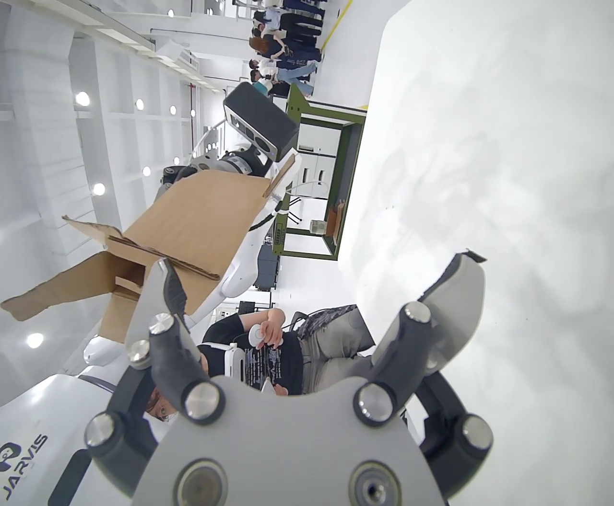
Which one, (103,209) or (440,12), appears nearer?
(440,12)

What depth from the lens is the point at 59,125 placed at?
3.33 metres

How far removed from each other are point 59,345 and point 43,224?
1971 mm

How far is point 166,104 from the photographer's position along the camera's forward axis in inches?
212.93

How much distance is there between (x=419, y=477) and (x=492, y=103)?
309mm

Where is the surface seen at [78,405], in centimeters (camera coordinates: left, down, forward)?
(31.2, 23.9, 30.2)

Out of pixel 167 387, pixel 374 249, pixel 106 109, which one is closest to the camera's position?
pixel 167 387

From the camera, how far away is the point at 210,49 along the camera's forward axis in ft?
14.75

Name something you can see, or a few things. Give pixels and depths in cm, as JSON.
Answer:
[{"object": "green-framed workbench", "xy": [351, 143], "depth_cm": 116.5}]

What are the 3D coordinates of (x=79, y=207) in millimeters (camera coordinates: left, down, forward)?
(3720, -595, 3802)

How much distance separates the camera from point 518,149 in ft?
0.61

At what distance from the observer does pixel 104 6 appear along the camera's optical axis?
3465 millimetres

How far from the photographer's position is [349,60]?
2.45 metres

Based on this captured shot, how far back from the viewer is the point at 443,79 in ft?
0.92

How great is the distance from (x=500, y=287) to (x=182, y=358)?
0.26m

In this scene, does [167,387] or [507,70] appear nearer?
[167,387]

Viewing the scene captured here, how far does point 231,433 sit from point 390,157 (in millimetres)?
456

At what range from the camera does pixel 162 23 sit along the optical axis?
13.932 ft
